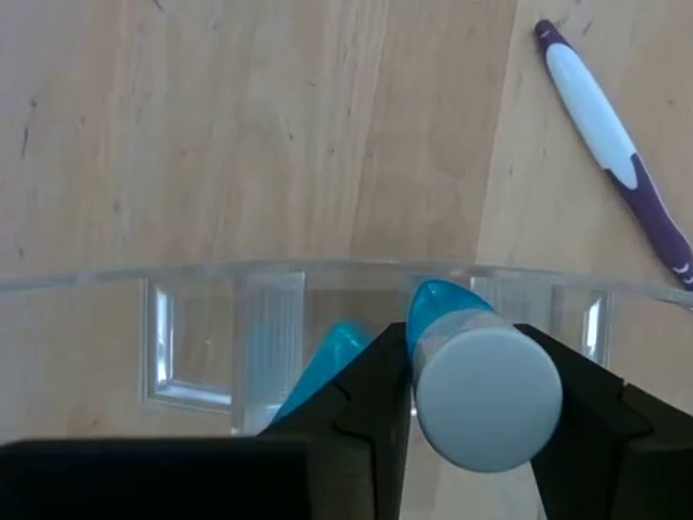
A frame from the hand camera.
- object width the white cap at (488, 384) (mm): 23
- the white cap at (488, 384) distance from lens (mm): 73
